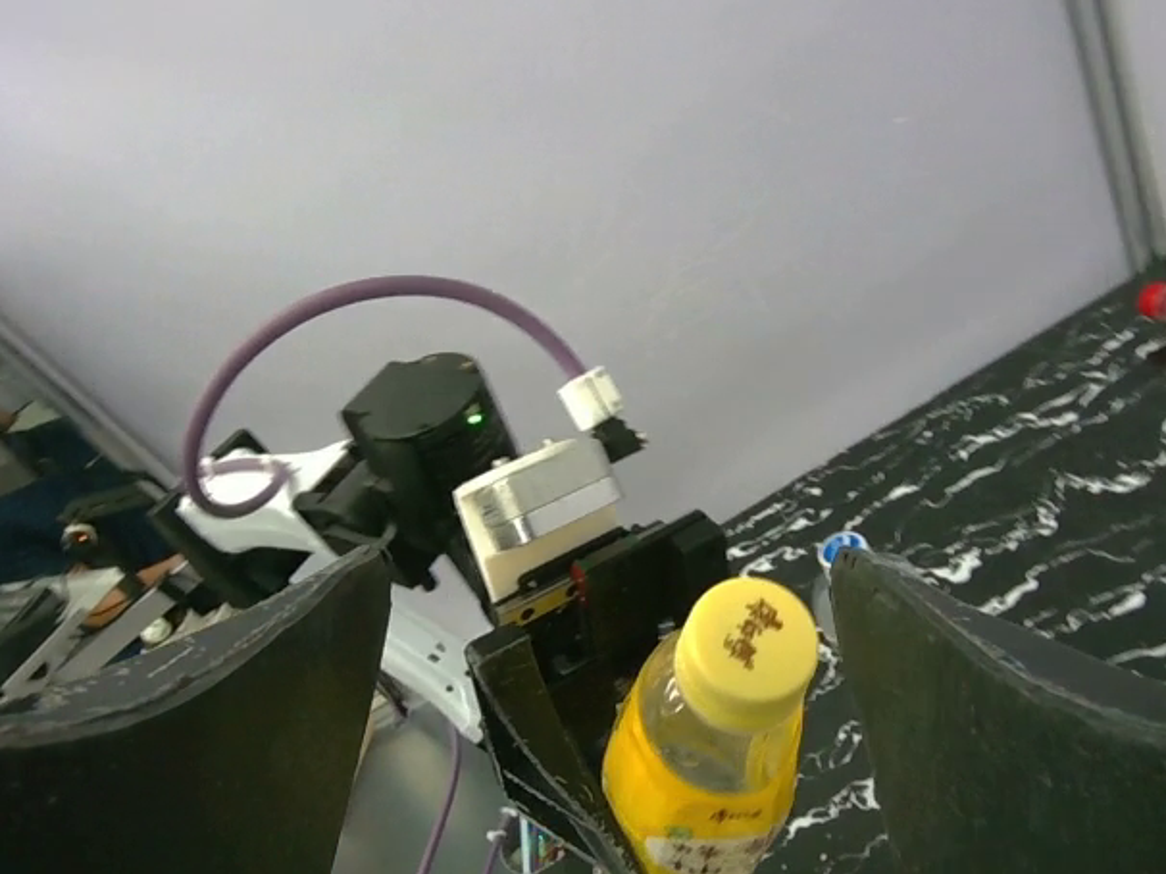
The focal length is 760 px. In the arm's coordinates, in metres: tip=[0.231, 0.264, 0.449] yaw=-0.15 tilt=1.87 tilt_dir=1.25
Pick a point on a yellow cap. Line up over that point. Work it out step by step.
Yellow cap: pixel (745, 645)
Going straight down, the gripper lands at: (692, 675)
Gap right in the image ≈ 0.014 m
Gap up in the image ≈ 0.002 m
Image right, in the arm's axes = (cos(yaw), sin(yaw)) = (cos(-0.15), sin(-0.15)) = (0.989, -0.149)
Image up, in the arm's axes = (-sin(yaw), cos(yaw)) = (0.149, 0.989)
Move = gap right * image right + gap up * image up = 0.014 * (0.989, -0.149) + 0.002 * (0.149, 0.989) = (0.014, 0.000) m
Target = tip + move = (0.231, 0.264) + (0.014, 0.000) = (0.245, 0.264) m
Length of the move = sqrt(0.014^2 + 0.000^2) = 0.014 m
Lined up already (within 0.02 m)? 0.014 < 0.02, so yes
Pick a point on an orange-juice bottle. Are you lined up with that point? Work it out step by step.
Orange-juice bottle: pixel (703, 749)
Going straight down, the gripper lands at: (692, 675)
Gap right in the image ≈ -0.011 m
Gap up in the image ≈ 0.005 m, after correcting for the viewing angle (in raw pixels, the point is below the landing spot)
Image right, in the arm's axes = (cos(yaw), sin(yaw)) = (cos(-0.15), sin(-0.15)) = (0.989, -0.149)
Image up, in the arm's axes = (-sin(yaw), cos(yaw)) = (0.149, 0.989)
Move = gap right * image right + gap up * image up = -0.011 * (0.989, -0.149) + 0.005 * (0.149, 0.989) = (-0.010, 0.007) m
Target = tip + move = (0.231, 0.264) + (-0.010, 0.007) = (0.221, 0.271) m
Length of the move = sqrt((-0.010)^2 + 0.007^2) = 0.012 m
Lined up (within 0.02 m)? 0.012 < 0.02, so yes
